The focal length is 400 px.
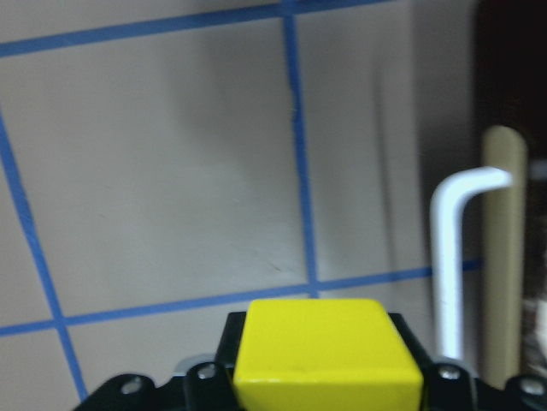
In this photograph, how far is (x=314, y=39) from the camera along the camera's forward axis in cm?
30.5

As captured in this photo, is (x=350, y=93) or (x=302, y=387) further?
(x=350, y=93)

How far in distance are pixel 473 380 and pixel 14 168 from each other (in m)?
0.351

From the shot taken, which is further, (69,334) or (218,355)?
(69,334)

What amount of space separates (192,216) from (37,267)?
0.148 metres

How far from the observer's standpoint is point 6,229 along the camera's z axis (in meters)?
0.336

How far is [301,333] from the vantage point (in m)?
0.124

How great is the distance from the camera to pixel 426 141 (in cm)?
32.6

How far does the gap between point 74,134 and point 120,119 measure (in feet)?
0.124

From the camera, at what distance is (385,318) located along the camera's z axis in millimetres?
131

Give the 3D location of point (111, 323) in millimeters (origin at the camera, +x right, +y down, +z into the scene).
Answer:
(-150, 106, 363)

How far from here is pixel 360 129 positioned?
12.65 inches

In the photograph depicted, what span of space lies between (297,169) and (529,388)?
9.70 inches

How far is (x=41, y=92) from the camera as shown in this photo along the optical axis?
0.307 m

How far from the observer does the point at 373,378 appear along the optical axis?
105 millimetres

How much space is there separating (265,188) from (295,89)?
0.274 feet

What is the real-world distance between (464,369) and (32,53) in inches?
13.55

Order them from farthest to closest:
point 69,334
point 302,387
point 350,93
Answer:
point 69,334 → point 350,93 → point 302,387

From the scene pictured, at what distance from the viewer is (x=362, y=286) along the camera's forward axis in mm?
360

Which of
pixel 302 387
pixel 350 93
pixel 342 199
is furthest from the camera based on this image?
pixel 342 199

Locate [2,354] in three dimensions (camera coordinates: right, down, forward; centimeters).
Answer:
(-25.4, 13.8, 36.7)

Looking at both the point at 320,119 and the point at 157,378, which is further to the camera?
the point at 157,378

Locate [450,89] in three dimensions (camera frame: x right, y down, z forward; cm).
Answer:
(14.0, -9.4, 31.7)
